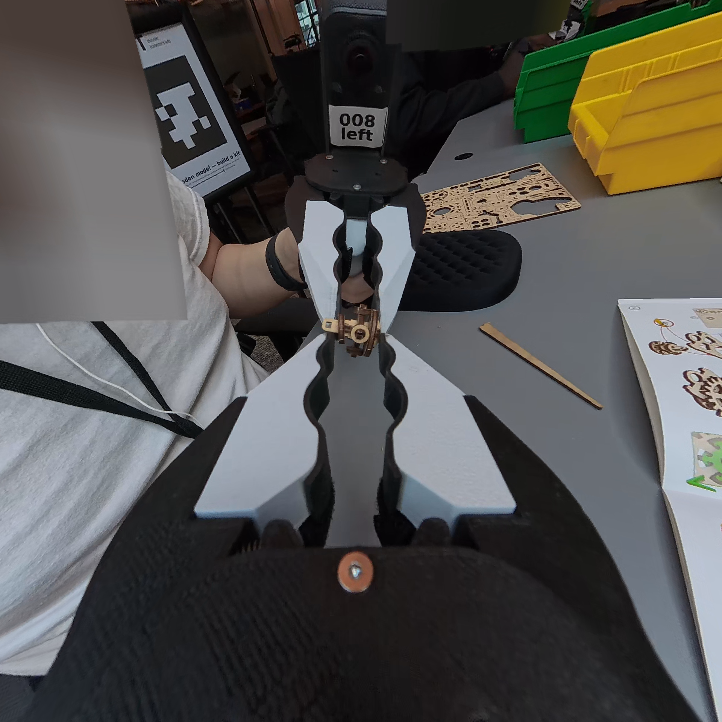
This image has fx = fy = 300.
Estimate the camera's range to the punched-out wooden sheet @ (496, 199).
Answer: 41.1 centimeters.
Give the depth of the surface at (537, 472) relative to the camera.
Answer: 7.1 centimeters.
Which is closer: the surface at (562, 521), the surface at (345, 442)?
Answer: The surface at (562, 521).
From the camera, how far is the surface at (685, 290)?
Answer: 22.8 centimeters.
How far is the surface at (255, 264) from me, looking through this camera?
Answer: 34.4 centimeters.
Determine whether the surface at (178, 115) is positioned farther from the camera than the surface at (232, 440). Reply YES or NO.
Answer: YES.
